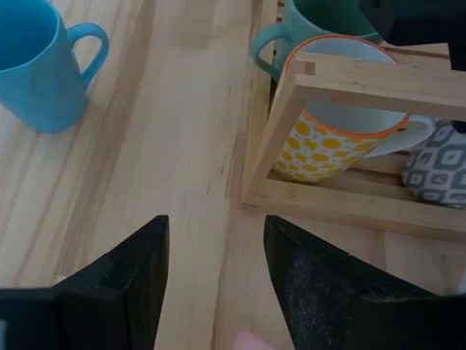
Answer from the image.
the grey-patterned mug at pixel [450, 174] L-R distance from jaws (cm; count right as positive): 18.1
the grey-patterned mug at pixel [450, 174] observed depth (cm): 23.1
the handle at pixel [84, 29] alignment move from the gripper's centerline (cm; positive means right and up): (-10.3, 8.3)
